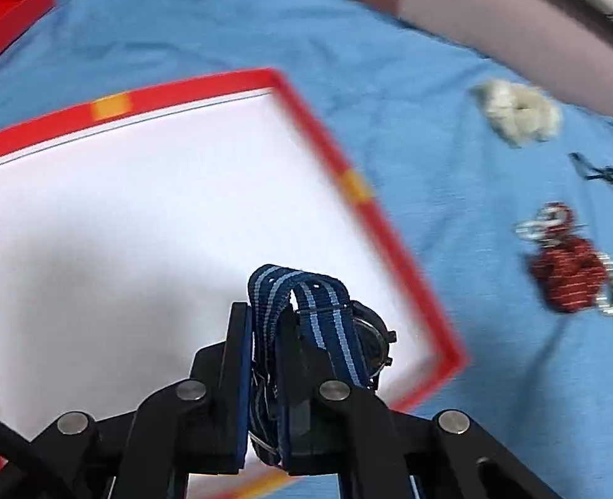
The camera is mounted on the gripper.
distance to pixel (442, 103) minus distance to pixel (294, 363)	29.1 cm.
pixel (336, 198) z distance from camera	27.2 cm.
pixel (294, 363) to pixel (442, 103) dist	37.7 cm.
